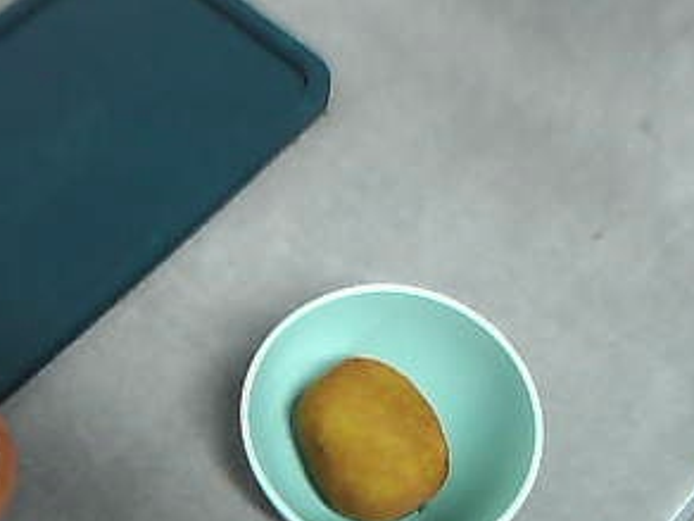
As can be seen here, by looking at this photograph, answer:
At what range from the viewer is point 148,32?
0.583 metres

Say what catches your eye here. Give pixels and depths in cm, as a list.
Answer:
- bowl (291, 365): 46.6 cm

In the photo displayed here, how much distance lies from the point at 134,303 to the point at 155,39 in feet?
0.517

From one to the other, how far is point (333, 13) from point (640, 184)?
0.613 feet

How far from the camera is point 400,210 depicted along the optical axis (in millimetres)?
548

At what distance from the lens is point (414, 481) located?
1.430ft

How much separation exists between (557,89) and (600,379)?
0.169m

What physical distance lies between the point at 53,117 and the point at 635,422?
0.319m

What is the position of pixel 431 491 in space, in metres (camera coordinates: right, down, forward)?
(0.035, 0.096, 0.445)

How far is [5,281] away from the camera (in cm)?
49.5

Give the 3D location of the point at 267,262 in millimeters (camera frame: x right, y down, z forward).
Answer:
(-38, 1, 523)

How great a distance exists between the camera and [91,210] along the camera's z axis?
0.521 meters

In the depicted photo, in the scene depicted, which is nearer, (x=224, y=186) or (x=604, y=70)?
(x=224, y=186)

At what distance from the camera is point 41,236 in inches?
20.08

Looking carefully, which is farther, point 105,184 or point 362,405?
point 105,184

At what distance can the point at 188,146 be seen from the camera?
0.548 meters

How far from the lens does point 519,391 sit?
0.458m

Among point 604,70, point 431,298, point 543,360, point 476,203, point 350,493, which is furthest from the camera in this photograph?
point 604,70
